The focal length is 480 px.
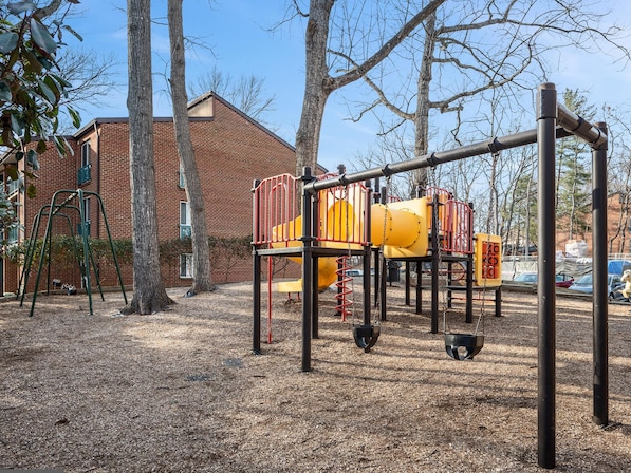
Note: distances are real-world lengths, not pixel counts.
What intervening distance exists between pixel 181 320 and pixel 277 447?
524 centimetres

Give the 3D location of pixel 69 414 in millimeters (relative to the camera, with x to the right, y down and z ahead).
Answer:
(-1949, 1410, 3790)

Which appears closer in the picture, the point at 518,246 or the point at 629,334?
the point at 629,334

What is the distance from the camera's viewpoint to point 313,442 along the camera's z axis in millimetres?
3146

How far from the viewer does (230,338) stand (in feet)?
21.6

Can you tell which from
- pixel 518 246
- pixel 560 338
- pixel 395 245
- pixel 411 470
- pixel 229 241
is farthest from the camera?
pixel 518 246

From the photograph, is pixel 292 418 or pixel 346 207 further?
pixel 346 207

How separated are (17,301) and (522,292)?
12982 mm

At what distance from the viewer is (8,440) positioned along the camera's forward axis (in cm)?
329

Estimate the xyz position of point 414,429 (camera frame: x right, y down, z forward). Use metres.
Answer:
(0.70, 1.35, 3.33)

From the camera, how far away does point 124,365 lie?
5.26 m

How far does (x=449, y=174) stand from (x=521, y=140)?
29.5m

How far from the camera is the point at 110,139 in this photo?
20426 millimetres

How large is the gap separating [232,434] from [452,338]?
6.10 feet

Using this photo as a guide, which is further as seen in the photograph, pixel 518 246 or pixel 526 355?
pixel 518 246

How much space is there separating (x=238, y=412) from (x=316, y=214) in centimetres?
238

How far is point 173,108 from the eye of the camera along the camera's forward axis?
39.5 feet

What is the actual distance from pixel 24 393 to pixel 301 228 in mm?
3209

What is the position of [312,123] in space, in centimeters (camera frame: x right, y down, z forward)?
(-7, -238, 1007)

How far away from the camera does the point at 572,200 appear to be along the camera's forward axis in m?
45.4

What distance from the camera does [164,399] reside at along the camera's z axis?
4132mm

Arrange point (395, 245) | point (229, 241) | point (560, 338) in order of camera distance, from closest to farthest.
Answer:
point (560, 338)
point (395, 245)
point (229, 241)

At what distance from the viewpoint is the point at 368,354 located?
5632 mm
